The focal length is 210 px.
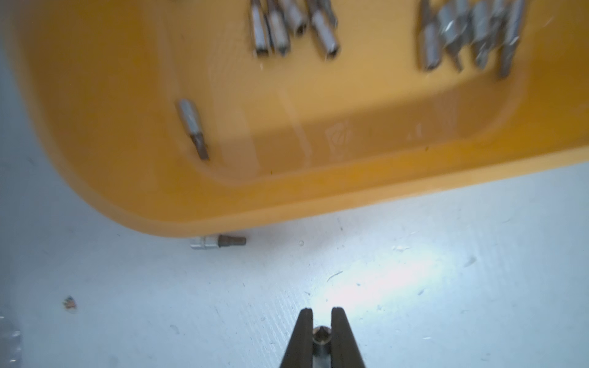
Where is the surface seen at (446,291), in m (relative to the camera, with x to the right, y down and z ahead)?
(0.104, 0.068, 0.150)

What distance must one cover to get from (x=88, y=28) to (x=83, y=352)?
19.7 cm

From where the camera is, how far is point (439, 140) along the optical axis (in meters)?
0.136

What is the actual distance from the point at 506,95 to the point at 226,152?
0.185 metres

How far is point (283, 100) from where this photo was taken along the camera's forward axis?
135 mm

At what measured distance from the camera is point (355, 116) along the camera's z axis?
135mm

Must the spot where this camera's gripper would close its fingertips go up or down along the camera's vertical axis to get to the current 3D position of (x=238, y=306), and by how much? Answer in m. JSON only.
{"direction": "down", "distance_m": 0.028}

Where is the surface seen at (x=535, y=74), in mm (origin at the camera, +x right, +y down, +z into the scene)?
(145, -69, 129)

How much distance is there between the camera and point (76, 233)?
0.140 m

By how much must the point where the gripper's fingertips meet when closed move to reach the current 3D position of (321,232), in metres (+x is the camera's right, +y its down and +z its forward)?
(0.012, -0.023, 0.049)

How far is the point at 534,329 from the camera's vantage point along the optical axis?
152mm

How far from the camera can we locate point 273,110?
5.33 inches

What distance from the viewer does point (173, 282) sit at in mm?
144

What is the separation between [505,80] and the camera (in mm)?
132

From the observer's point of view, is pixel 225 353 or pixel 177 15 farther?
pixel 225 353

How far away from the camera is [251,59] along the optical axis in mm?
132

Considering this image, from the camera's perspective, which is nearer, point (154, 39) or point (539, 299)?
point (154, 39)

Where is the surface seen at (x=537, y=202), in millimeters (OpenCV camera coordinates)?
(162, 7, 143)

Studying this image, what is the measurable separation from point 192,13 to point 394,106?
138 millimetres

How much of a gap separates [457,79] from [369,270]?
0.132 meters

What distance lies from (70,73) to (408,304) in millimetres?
220

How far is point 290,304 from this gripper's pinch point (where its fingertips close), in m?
0.061

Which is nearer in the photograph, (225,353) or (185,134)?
(185,134)

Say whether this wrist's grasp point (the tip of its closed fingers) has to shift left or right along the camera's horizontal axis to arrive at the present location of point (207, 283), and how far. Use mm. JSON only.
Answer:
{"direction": "left", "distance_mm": 68}

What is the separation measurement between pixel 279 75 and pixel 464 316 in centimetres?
20.8
